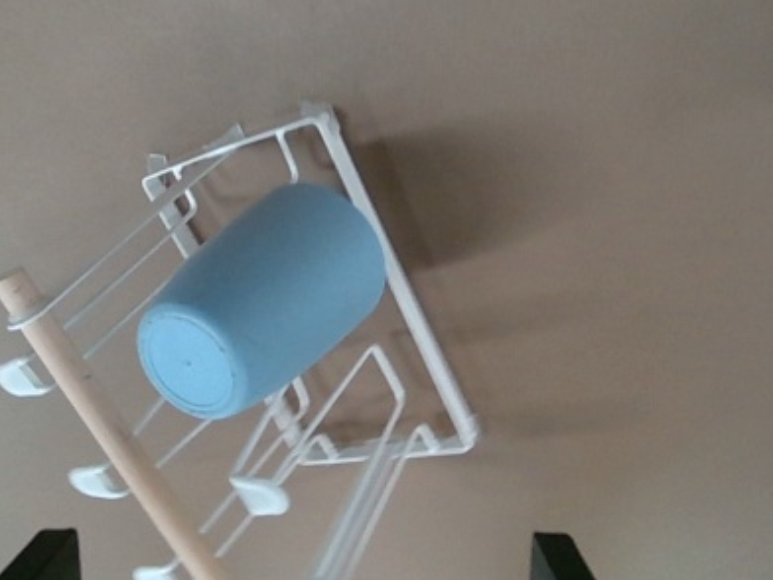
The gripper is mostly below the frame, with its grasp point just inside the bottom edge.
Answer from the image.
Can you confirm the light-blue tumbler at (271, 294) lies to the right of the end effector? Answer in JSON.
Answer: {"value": false}
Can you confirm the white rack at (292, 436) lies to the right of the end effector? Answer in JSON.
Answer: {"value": false}
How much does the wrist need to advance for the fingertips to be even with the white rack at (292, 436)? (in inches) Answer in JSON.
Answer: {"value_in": 14.6}
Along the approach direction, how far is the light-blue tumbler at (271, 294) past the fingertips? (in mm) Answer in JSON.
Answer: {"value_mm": 139}
